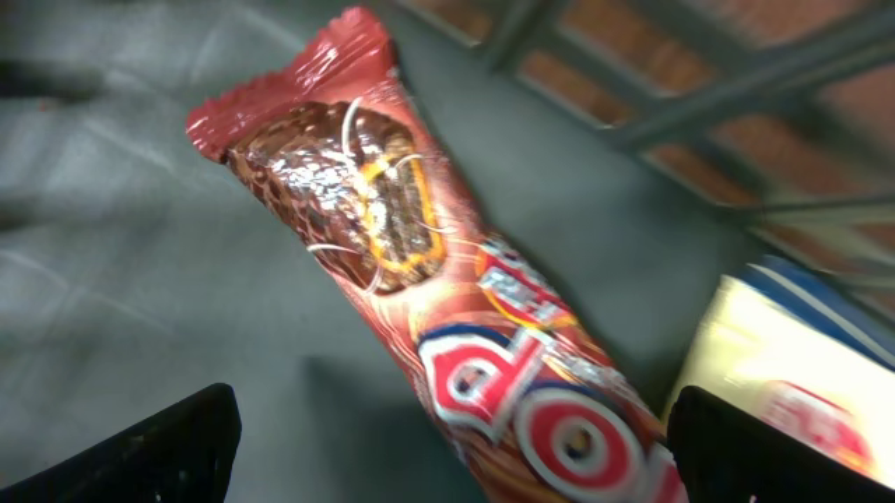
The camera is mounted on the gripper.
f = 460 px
1. Along the line the hand is pointing, how far ahead of the fingertips does the snack bag located at (315, 132) lie? (Unit: centimeters) A rough figure will do. Format: JSON
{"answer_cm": 5}
2. Camera frame question: should the TCP go up or down to point at the snack bag located at (315, 132)? Format: JSON
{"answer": "up"}
3. sideways move needed to align with the snack bag located at (315, 132)? (Unit: centimeters) A rough figure will do. Format: JSON Positive means right.
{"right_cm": -3}
